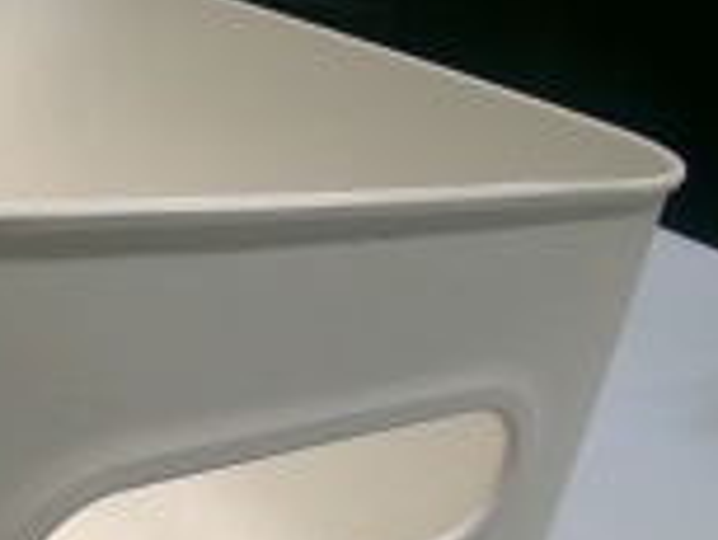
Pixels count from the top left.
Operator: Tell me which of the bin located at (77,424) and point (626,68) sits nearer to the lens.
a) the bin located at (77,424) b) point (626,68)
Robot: a) the bin located at (77,424)
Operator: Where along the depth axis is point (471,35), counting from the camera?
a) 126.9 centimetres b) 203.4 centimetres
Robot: a) 126.9 centimetres
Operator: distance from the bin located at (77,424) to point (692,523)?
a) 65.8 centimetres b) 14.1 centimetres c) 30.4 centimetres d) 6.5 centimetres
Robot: c) 30.4 centimetres
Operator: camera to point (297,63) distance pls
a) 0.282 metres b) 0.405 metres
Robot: a) 0.282 metres
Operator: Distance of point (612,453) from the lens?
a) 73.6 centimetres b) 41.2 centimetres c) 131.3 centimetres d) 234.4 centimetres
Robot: b) 41.2 centimetres
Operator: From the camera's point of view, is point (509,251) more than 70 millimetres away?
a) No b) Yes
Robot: b) Yes
